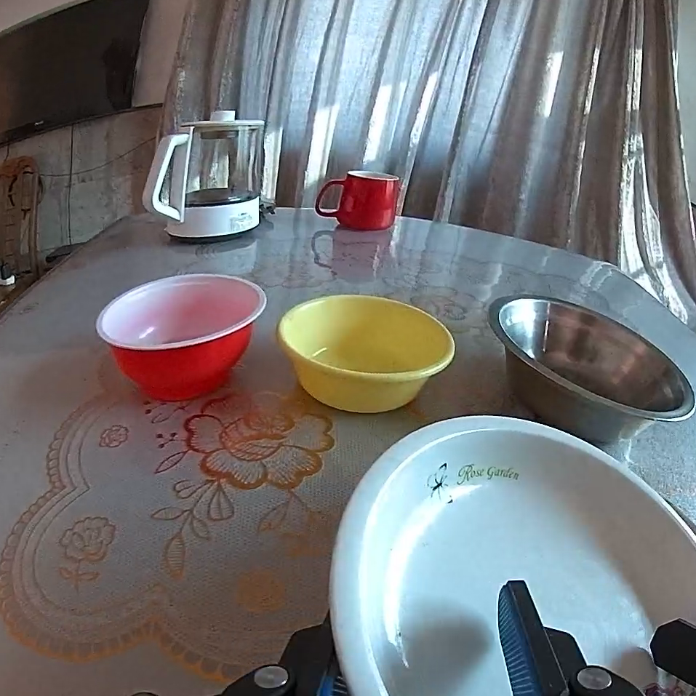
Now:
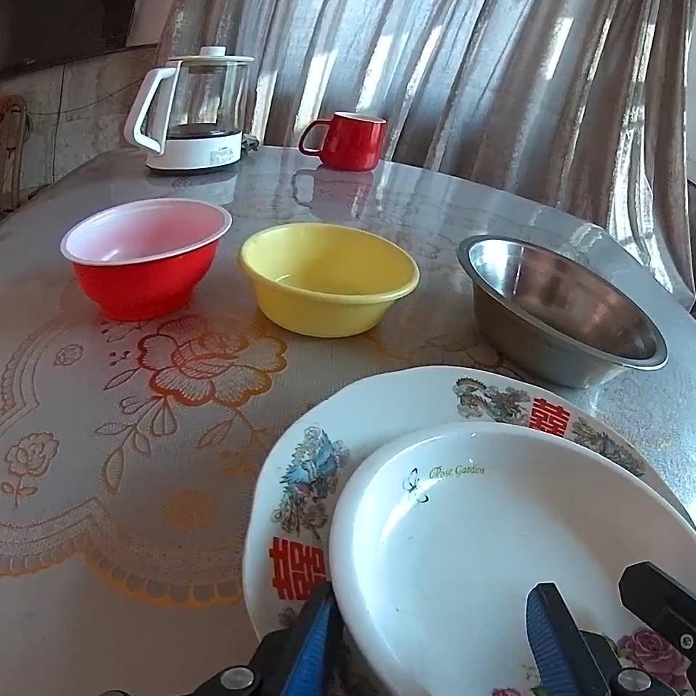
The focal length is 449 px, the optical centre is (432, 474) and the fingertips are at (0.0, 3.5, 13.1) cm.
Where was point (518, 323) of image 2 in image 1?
[551, 386]
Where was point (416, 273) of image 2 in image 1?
[451, 344]
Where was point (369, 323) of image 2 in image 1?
[410, 396]
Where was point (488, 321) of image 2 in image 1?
[521, 383]
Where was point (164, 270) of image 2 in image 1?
[205, 352]
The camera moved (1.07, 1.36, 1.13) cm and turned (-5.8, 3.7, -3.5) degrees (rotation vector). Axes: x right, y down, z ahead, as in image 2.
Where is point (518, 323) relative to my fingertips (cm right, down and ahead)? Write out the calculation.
In image 1: (551, 386)
Lens distortion: too large to triangulate
Depth ≈ 26.1 cm
Right of the camera ≈ 5.3 cm
Down from the camera ≈ -9.3 cm
Offset = (right, down, depth) - fingertips = (5.3, -9.3, 26.1) - (0.0, 3.5, 13.1) = (5.3, -12.8, 13.0) cm
Between the fingers? no
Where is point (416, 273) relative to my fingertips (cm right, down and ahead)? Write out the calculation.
In image 1: (451, 344)
Lens distortion: too large to triangulate
Depth ≈ 26.2 cm
Right of the camera ≈ -1.0 cm
Down from the camera ≈ -12.6 cm
Offset = (right, down, depth) - fingertips = (-1.0, -12.6, 26.2) - (0.0, 3.5, 13.1) = (-1.0, -16.1, 13.1) cm
Between the fingers? no
